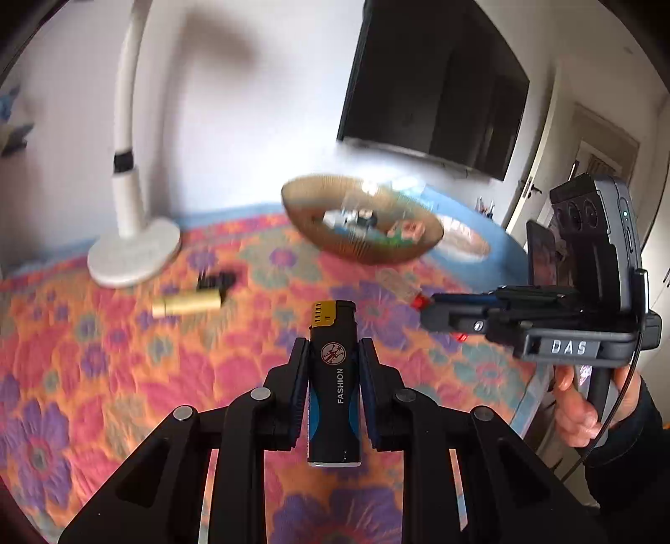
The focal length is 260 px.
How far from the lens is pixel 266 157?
0.451 meters

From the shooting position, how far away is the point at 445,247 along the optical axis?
1.498 ft

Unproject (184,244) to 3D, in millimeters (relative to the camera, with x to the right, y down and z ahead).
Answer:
(-220, -53, 335)

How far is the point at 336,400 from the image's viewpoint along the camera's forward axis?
0.323 ft

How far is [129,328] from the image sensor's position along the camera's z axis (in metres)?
0.206

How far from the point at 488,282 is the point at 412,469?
48.5cm

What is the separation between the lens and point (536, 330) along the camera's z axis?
0.088 meters

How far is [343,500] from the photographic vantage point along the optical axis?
0.135 meters

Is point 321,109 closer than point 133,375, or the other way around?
point 133,375

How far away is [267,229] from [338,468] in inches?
13.97

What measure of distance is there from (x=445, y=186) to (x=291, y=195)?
70.4 centimetres

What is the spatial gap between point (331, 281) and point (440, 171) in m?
0.702

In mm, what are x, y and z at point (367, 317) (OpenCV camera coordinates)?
(41, 43, 296)

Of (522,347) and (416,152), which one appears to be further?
(416,152)

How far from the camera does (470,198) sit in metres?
1.040

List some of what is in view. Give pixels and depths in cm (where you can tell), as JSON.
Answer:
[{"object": "gold tube", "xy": [186, 304], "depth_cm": 24.2}, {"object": "dark screen", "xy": [435, 84], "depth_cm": 42.2}, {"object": "flowered cloth", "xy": [104, 356]}, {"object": "gold bowl", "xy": [362, 226], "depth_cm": 45.4}, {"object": "white lamp", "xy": [125, 167], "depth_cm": 24.2}]

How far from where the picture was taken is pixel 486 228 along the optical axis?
1.751 feet

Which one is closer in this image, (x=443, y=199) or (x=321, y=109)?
(x=321, y=109)
